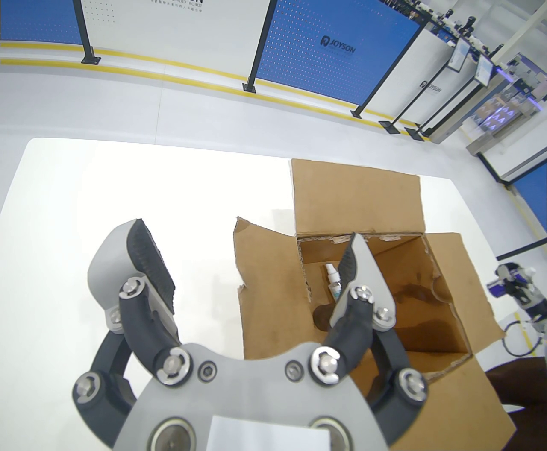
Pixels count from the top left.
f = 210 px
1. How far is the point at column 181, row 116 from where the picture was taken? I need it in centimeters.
168.2 centimeters.
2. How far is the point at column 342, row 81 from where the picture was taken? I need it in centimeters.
228.6 centimeters.
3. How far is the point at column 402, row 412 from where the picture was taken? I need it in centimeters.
6.6 centimeters.
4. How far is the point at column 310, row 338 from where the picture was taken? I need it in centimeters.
23.8 centimeters.
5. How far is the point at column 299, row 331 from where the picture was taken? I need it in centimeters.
22.7 centimeters.
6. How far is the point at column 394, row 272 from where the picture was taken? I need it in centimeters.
46.0 centimeters.
